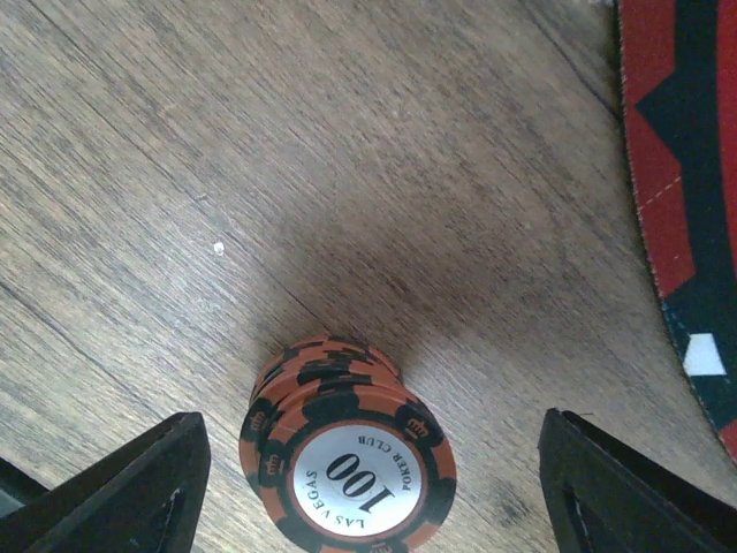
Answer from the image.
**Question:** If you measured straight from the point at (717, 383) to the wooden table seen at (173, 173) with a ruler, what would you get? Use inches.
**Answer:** 5.9

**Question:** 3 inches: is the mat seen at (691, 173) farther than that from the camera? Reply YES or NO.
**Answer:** YES

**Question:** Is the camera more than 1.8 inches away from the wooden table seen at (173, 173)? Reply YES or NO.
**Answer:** YES

